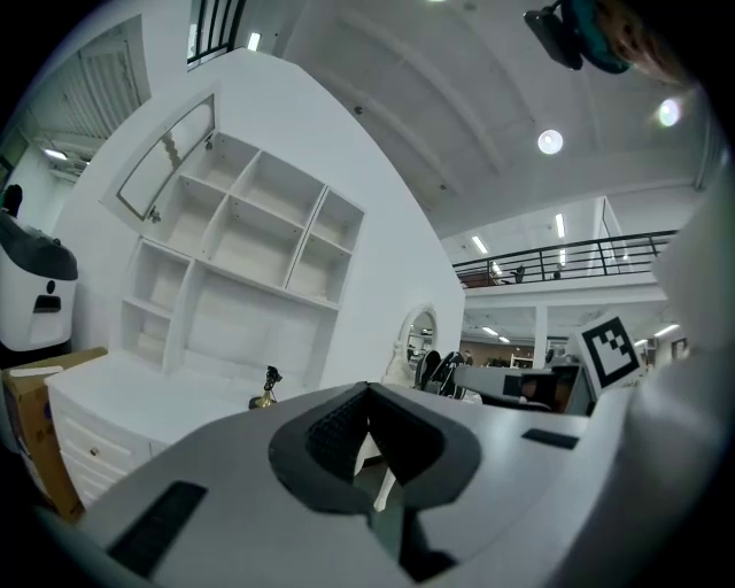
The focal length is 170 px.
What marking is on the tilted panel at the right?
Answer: A black and white blocky square marker
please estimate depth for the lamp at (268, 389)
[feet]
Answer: Its depth is about 2.0 ft.
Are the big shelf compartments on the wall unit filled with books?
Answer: No, the shelf compartments look empty.
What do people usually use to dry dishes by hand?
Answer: A dish towel
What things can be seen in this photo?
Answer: There is a white shelf unit with drawers, a cardboard box, a mirror, a balcony railing, ceiling lights and a dark gripper.
